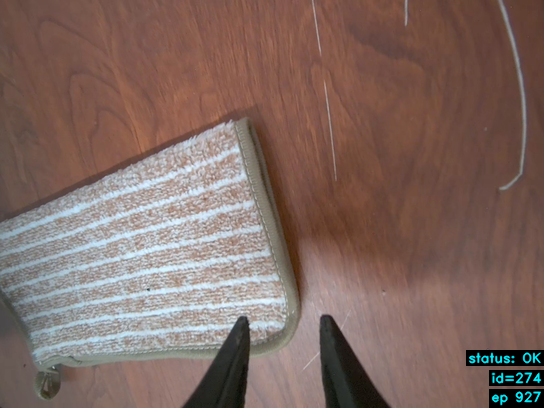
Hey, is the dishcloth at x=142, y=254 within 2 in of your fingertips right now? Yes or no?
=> No
